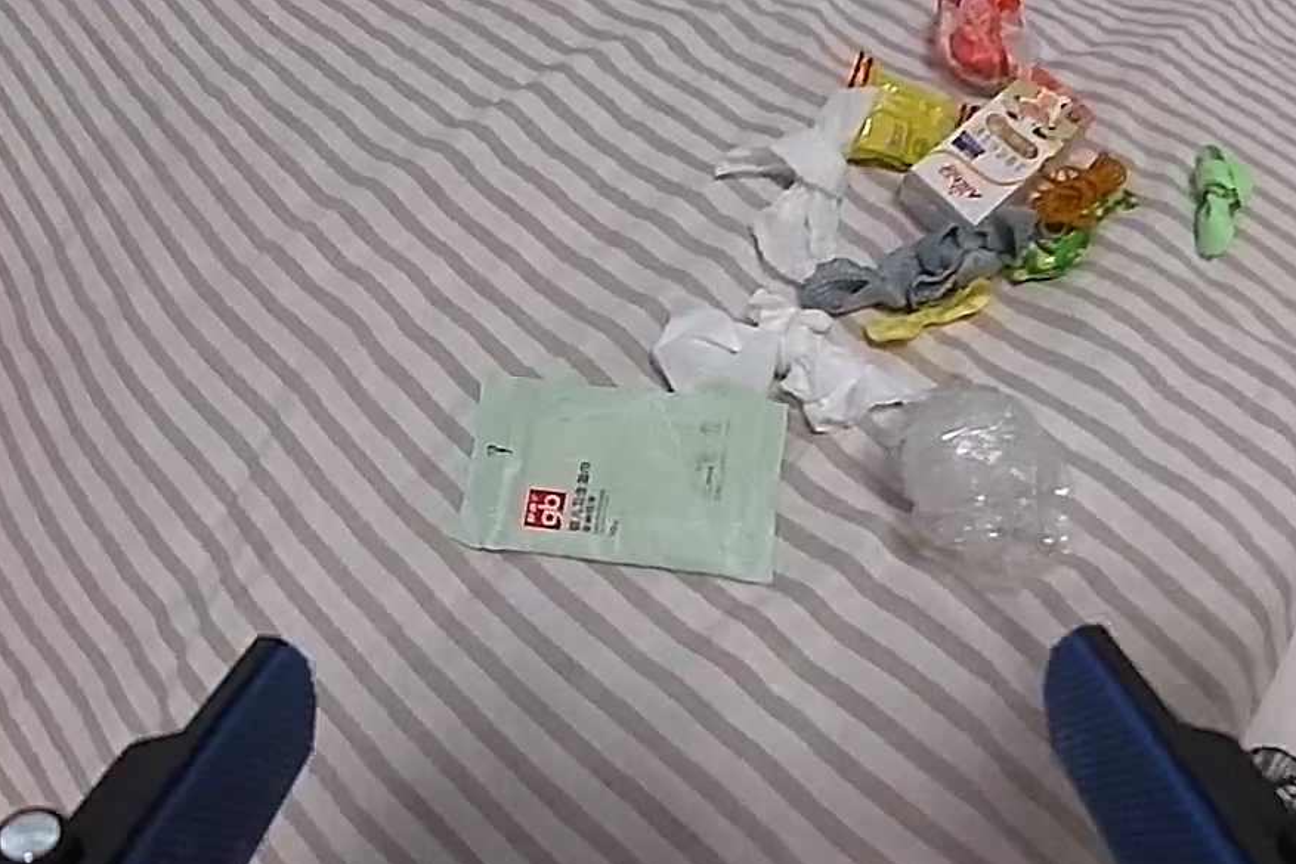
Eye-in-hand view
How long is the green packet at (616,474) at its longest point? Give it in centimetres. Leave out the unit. 14.7
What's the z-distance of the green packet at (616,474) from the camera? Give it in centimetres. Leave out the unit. 42.3
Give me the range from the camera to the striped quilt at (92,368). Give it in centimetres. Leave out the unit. 45.6
